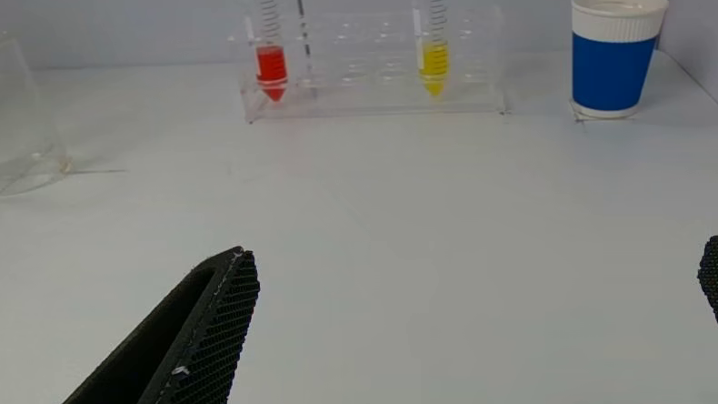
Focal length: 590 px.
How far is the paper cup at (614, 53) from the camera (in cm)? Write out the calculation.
Actual size: about 6.3 cm
Endpoints: (573, 53), (652, 53)
Size in pixels = 652 - 573 = 79 px
Distance from the camera = focal length * actual size / size in pixels = 590 * 6.3 / 79 = 47.1 cm
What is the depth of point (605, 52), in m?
0.476
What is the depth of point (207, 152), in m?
0.494
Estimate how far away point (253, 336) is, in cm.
31.4
